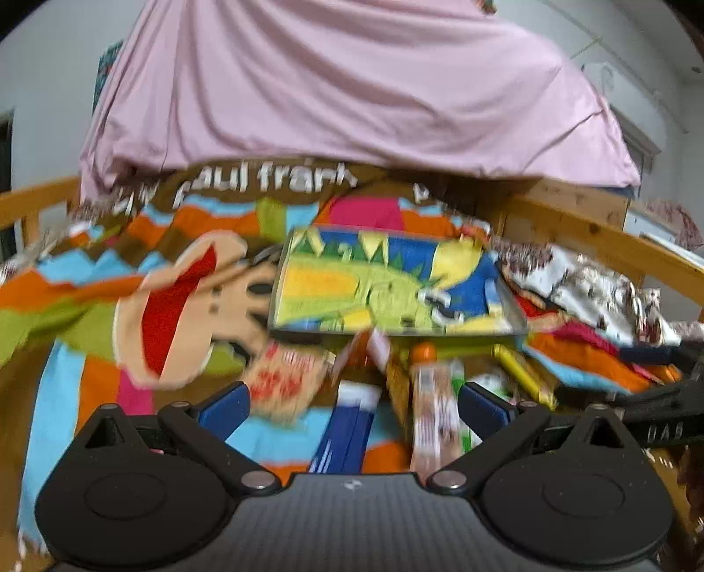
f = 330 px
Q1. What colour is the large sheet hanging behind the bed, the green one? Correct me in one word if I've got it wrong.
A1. Pink

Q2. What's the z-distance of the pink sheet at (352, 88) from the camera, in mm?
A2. 633 mm.

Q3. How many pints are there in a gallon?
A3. There are 8 pints in a gallon.

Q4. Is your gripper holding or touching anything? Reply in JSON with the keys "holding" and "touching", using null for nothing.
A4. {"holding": null, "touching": null}

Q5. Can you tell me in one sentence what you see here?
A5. A bed with a colourful cartoon bedspread has a tray with a bright sun picture and several small packaged items on it, with a pink sheet hung behind and my open gripper in front.

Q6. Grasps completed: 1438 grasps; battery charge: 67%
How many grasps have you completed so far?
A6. I have completed 1438 grasps so far.

